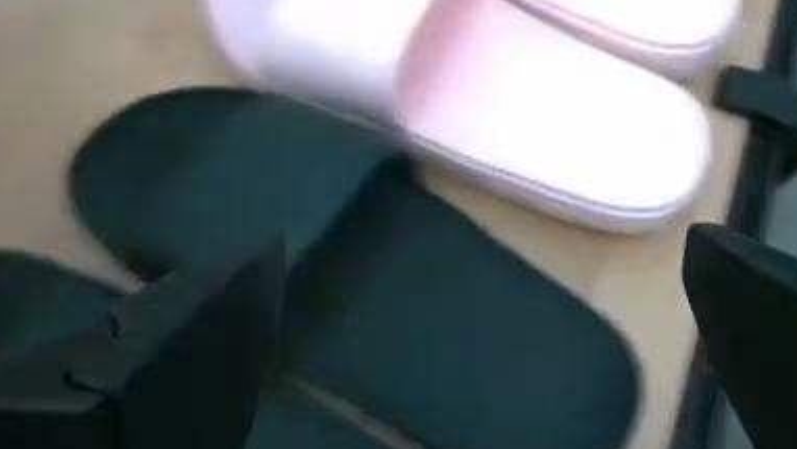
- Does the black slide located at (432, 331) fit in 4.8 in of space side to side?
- Yes
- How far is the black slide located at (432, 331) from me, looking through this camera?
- Its depth is about 25.6 cm.
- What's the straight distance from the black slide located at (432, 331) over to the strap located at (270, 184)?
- roughly 8.3 cm
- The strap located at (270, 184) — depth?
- Somewhere near 24.0 cm.
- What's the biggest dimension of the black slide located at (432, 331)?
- I'd say 23.3 cm.
